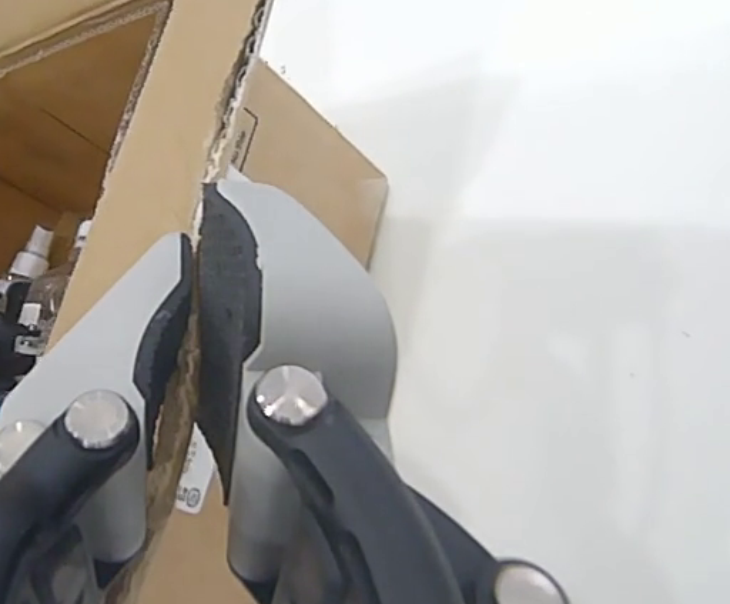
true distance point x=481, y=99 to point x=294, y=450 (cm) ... 30.6
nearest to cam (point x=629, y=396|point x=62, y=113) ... point x=629, y=396
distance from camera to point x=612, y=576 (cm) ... 25.7
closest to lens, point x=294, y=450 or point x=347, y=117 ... point x=294, y=450
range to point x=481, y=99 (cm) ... 35.4
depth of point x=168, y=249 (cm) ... 11.8
